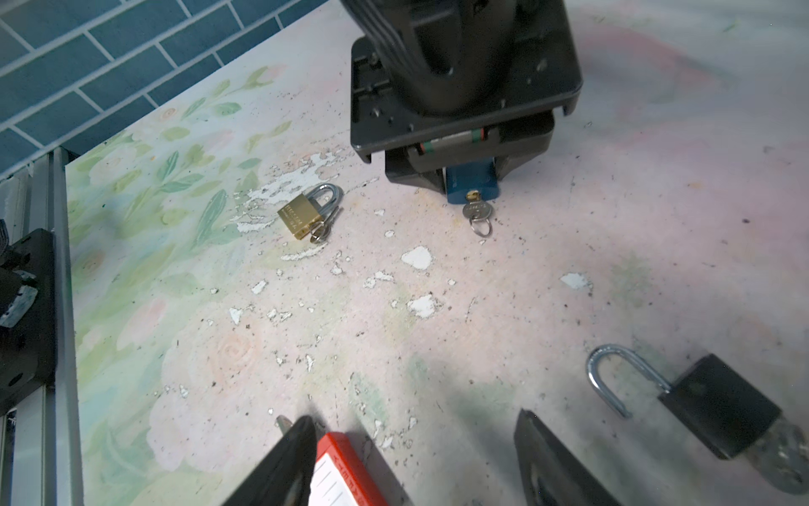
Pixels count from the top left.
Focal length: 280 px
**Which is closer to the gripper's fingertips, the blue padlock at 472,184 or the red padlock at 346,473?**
The red padlock

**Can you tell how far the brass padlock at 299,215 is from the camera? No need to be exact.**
237 millimetres

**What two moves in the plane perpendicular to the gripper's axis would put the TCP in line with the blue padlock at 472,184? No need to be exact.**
Right by 48 millimetres, then up by 43 millimetres

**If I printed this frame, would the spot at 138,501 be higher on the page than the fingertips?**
No

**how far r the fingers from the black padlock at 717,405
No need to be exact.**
139 millimetres

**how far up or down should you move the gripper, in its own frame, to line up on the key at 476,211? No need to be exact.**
Up by 26 millimetres

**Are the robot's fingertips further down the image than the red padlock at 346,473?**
No

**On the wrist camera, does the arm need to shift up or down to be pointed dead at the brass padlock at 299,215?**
Up

